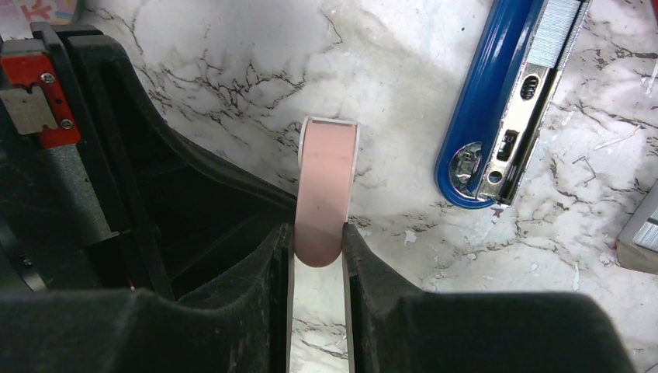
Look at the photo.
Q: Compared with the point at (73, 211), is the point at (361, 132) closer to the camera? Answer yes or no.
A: No
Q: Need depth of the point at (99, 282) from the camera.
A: In camera coordinates, the point at (99, 282) has a depth of 0.096 m.
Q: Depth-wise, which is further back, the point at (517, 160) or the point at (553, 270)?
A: Of the point at (517, 160) and the point at (553, 270), the camera is farther from the point at (553, 270).
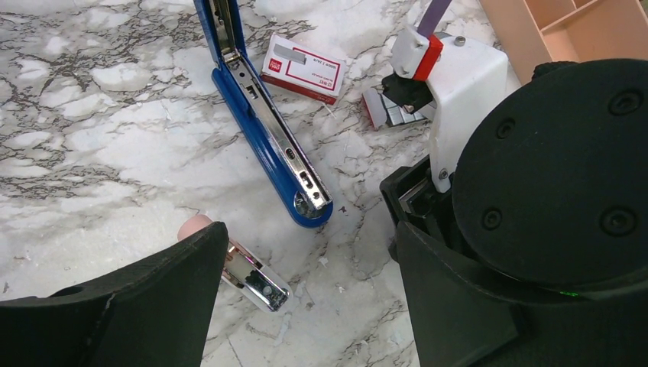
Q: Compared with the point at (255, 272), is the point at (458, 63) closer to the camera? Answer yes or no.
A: Yes
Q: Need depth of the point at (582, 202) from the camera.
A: In camera coordinates, the point at (582, 202) has a depth of 0.073 m.
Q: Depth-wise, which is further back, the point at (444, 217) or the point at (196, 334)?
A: Of the point at (444, 217) and the point at (196, 334), the camera is farther from the point at (444, 217).
